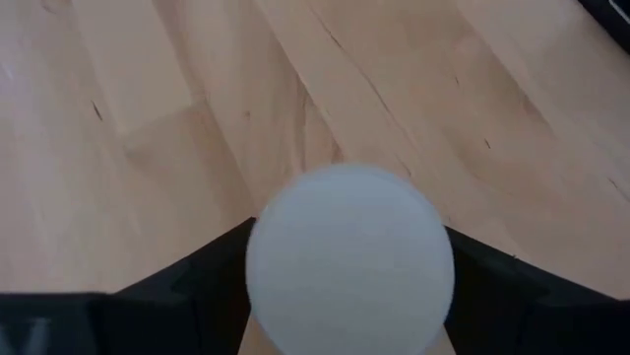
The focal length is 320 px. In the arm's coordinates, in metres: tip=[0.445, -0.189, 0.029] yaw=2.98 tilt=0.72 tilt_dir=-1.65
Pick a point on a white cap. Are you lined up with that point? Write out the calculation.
White cap: at (350, 277)
Going straight down, the gripper lands at: (346, 236)
Gap right in the picture ≈ 0.000 m
Gap up in the picture ≈ -0.016 m
Picture right, in the arm's axes = (cos(yaw), sin(yaw)) = (cos(2.98), sin(2.98)) = (-0.987, 0.161)
Picture up, in the arm's axes = (-sin(yaw), cos(yaw)) = (-0.161, -0.987)
Move = gap right · picture right + gap up · picture up = 0.000 · (-0.987, 0.161) + (-0.016) · (-0.161, -0.987) = (0.003, 0.016) m
Goal = tip + move = (0.445, -0.189) + (0.003, 0.016) = (0.448, -0.173) m
Length of the move = √(0.003² + 0.016²) = 0.016 m
Lined up (within 0.02 m)? 0.016 < 0.02, so yes
